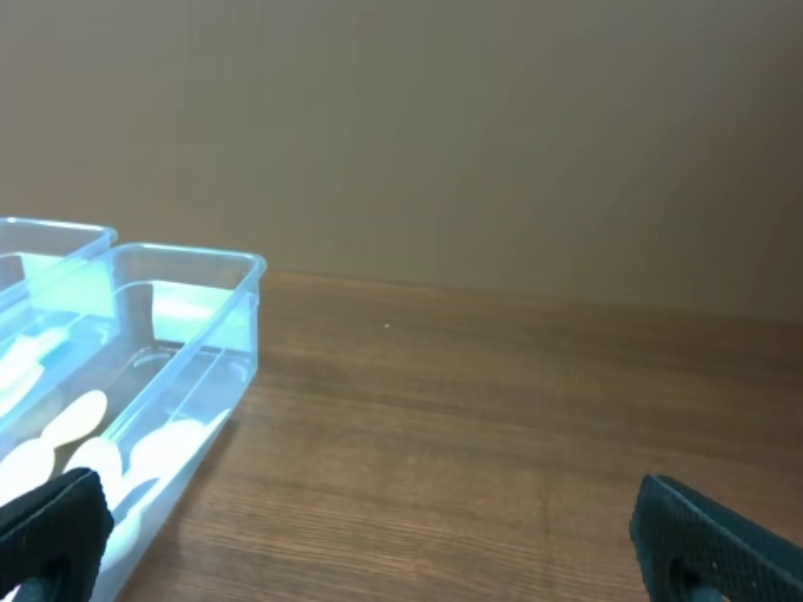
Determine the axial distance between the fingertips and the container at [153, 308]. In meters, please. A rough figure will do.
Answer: about 0.35 meters
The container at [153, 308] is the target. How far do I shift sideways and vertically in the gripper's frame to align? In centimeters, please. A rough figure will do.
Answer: 19 centimeters left, then 13 centimeters down
